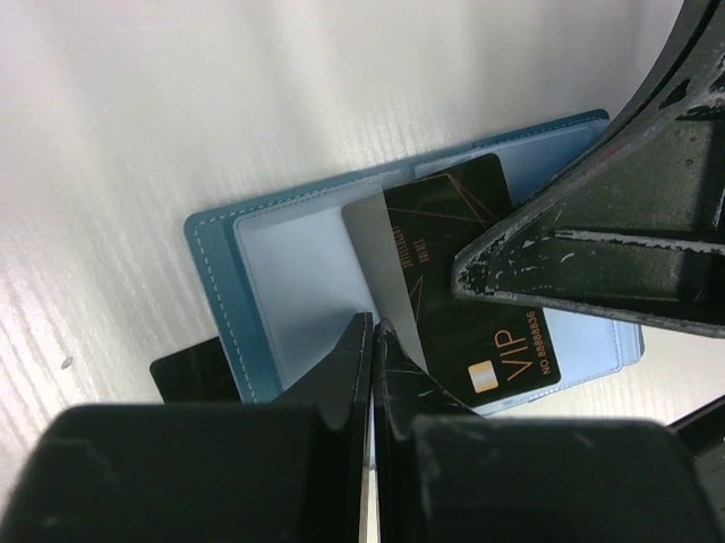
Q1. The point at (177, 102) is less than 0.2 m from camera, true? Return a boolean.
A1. true

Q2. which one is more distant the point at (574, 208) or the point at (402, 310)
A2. point at (402, 310)

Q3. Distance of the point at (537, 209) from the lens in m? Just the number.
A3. 0.134

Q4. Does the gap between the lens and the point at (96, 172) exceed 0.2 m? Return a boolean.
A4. false

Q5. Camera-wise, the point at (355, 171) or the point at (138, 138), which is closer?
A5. point at (138, 138)

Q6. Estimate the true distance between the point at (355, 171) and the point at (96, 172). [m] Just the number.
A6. 0.077

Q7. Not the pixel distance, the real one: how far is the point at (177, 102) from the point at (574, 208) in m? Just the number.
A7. 0.121

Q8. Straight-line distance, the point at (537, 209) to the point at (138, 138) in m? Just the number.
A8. 0.120

